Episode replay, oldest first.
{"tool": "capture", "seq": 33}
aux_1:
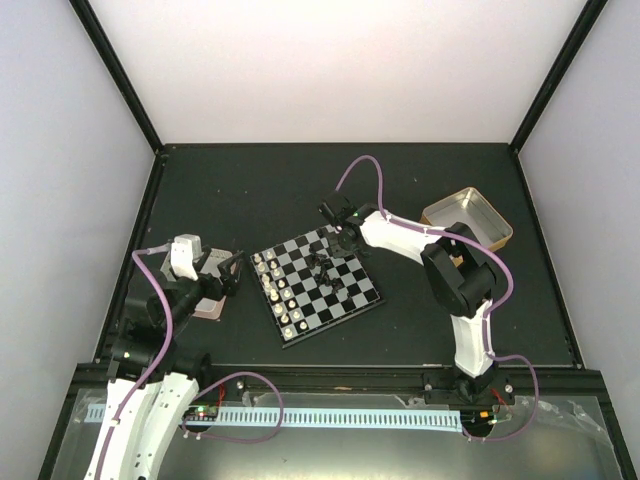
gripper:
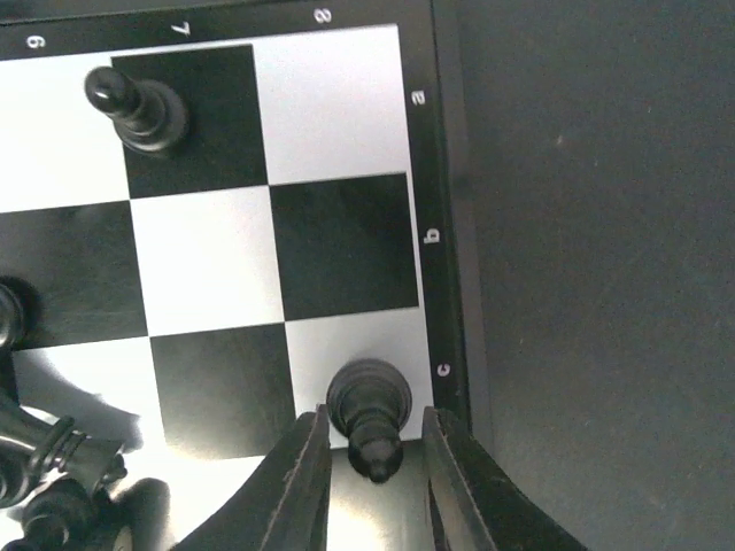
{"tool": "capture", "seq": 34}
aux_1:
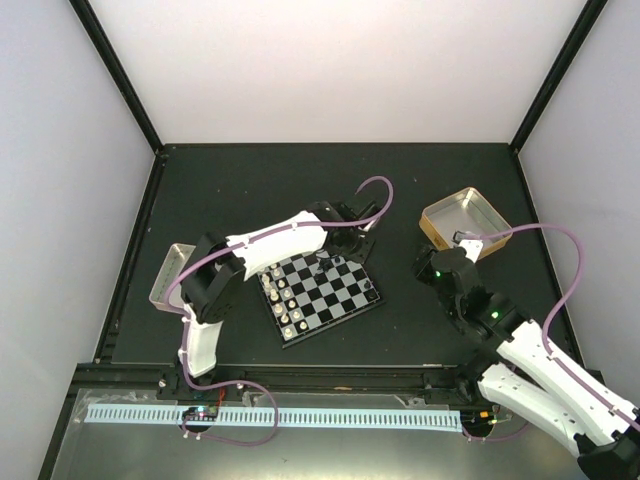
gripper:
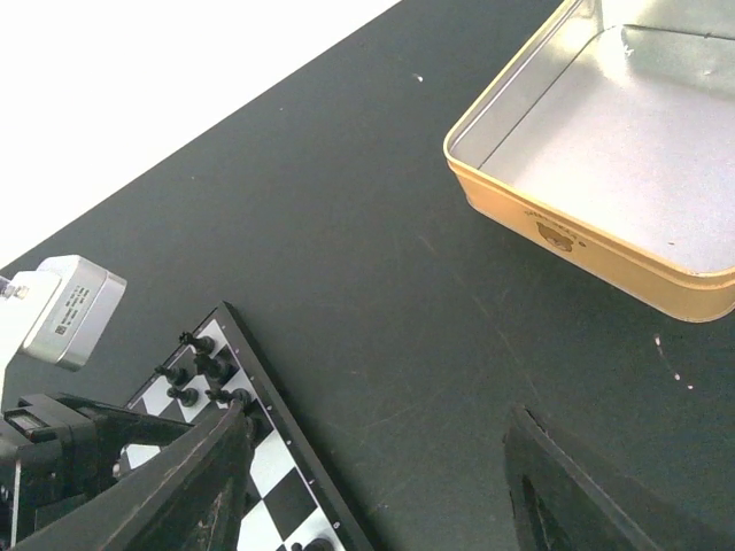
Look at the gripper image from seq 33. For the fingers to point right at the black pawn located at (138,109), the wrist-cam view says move up.
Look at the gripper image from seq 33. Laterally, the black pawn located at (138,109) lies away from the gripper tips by 0.046m left.
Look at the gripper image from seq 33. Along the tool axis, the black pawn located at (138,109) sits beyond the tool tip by 0.017m.
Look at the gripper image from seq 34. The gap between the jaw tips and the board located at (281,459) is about 0.231m.
